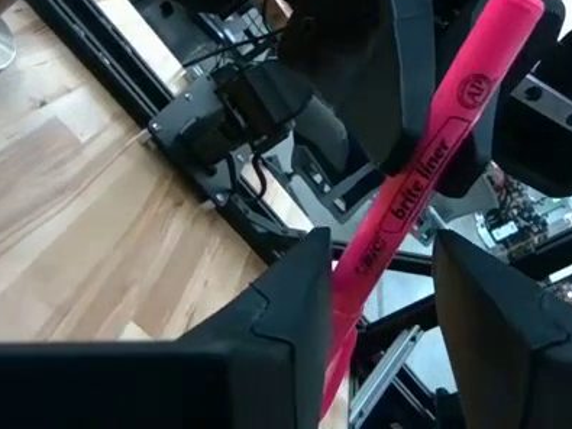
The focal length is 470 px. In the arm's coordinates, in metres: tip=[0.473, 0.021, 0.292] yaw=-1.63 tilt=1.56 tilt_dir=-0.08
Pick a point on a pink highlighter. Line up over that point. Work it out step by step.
Pink highlighter: pixel (513, 9)
Going straight down, the gripper lands at: (381, 259)
Offset right in the image ≈ -0.033 m, after correcting for the viewing angle (in raw pixels, the point is right of the landing spot)
Offset up in the image ≈ -0.004 m
Image right, in the arm's axes = (cos(yaw), sin(yaw)) = (cos(-1.63), sin(-1.63)) = (-0.059, -0.998)
Image up, in the arm's axes = (-sin(yaw), cos(yaw)) = (0.998, -0.059)
Move = offset right × image right + offset up × image up = -0.033 × (-0.059, -0.998) + (-0.004) × (0.998, -0.059) = (-0.002, 0.033) m
Goal = tip + move = (0.473, 0.021) + (-0.002, 0.033) = (0.471, 0.054) m
Distance to move = √((-0.002)² + 0.033²) = 0.033 m
Lined up to begin with (within 0.02 m)? 0.033 ≥ 0.02, so no
